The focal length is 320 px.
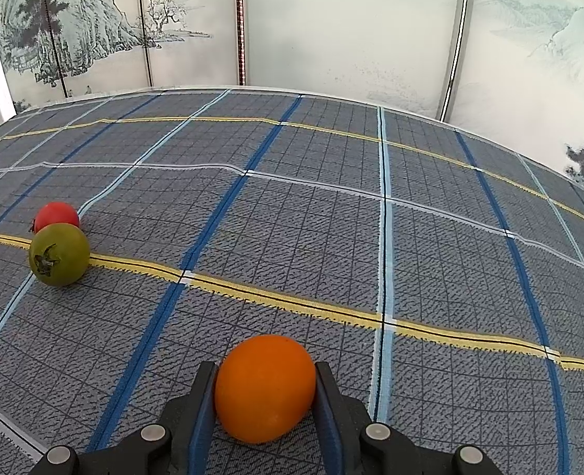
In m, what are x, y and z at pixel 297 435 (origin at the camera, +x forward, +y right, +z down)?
(0.102, 0.003, 0.072)

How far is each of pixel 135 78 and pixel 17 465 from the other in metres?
1.24

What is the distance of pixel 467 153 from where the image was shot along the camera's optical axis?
0.32 meters

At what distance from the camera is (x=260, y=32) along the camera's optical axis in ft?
2.14

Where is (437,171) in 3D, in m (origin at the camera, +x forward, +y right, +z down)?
(0.267, 0.132, -0.063)

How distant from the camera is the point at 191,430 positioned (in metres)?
0.07

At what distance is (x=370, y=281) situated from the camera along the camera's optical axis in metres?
0.16

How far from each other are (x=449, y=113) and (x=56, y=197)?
0.76m

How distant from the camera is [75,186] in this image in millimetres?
228

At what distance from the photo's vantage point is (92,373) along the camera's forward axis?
0.11 m

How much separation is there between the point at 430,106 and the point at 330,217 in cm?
62.9

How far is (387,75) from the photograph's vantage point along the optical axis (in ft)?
2.13

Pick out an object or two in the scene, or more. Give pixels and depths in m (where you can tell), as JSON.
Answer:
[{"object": "red tomato", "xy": [56, 215], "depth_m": 0.159}, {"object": "green tomato", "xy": [59, 255], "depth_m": 0.130}, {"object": "painted folding screen", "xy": [317, 13]}, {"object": "grey plaid cloth", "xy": [369, 248], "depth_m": 0.183}, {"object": "orange fruit", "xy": [264, 388], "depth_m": 0.089}]

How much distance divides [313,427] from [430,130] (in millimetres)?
359

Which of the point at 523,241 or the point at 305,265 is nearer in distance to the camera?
the point at 305,265

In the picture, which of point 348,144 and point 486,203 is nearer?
point 486,203

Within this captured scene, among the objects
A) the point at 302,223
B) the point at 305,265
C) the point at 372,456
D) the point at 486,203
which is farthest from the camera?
the point at 486,203

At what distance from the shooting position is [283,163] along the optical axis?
251mm
